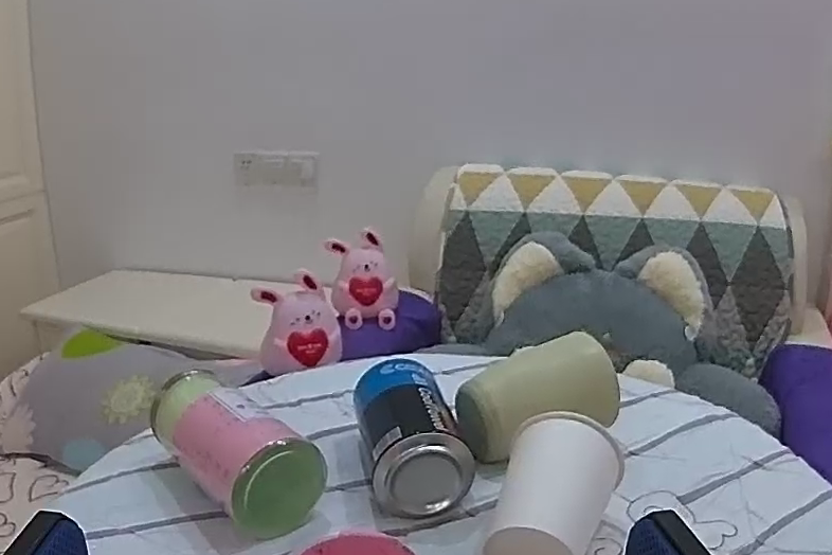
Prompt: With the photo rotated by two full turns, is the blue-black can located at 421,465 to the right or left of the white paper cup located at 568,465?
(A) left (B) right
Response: (A)

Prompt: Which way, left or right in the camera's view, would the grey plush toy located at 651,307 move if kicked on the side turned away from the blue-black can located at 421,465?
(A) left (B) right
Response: (A)

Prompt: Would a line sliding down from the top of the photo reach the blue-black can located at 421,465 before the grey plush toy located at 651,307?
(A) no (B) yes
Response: (A)

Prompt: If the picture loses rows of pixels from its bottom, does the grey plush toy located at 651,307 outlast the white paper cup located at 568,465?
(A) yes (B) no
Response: (A)

